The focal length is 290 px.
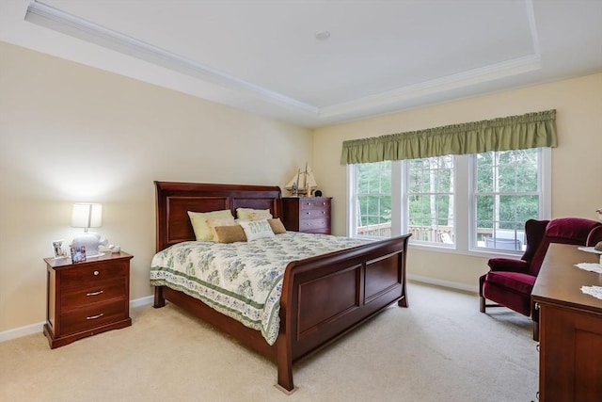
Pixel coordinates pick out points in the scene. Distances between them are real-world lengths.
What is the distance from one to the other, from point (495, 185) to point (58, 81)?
527 cm

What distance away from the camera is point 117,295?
2881 mm

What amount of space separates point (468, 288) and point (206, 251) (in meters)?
3.56

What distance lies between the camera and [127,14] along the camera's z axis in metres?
2.49

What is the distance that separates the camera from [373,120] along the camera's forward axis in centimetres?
508

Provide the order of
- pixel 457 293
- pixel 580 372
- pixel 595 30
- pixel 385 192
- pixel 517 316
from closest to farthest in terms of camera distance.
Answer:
pixel 580 372 → pixel 595 30 → pixel 517 316 → pixel 457 293 → pixel 385 192

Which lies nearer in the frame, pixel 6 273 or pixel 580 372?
pixel 580 372

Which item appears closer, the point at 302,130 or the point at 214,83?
the point at 214,83

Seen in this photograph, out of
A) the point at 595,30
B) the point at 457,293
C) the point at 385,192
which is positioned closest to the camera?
the point at 595,30

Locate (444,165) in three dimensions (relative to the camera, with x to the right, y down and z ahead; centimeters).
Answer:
(218, -54, 446)

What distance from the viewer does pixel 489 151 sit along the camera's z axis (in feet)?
12.8

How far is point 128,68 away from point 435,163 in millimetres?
4276

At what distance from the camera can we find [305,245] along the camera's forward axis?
3303mm

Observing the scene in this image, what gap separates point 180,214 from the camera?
3.75 metres

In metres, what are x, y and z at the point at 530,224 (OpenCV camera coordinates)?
(2.67, 0.27, 3.43)

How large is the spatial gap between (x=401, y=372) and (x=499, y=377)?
69 cm

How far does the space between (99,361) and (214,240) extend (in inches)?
61.2

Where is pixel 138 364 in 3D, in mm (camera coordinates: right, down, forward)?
(-1255, 1266, 2275)

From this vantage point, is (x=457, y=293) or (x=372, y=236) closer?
(x=457, y=293)

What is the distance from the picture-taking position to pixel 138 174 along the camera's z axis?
3.54m

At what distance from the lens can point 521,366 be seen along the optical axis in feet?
7.40

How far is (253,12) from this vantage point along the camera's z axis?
2.48 metres

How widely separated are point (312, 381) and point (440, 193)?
3452 millimetres
